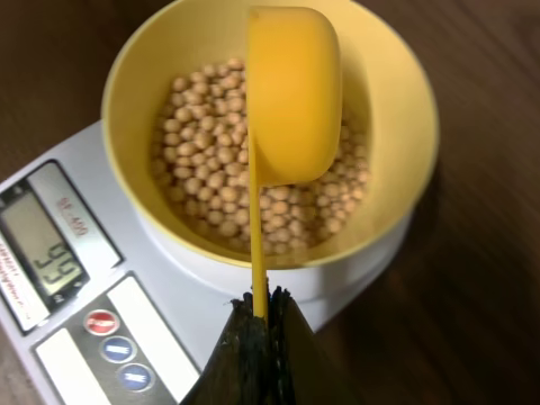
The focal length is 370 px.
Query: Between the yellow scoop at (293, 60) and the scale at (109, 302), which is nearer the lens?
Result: The yellow scoop, I think.
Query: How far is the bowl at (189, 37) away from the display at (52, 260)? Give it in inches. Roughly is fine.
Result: 5 inches or so.
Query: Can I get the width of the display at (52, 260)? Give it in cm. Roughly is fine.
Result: Looks like 2 centimetres.
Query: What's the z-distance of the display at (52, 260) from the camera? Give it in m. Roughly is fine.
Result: 0.17 metres, roughly.
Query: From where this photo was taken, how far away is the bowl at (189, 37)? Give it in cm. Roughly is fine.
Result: It's about 15 centimetres away.
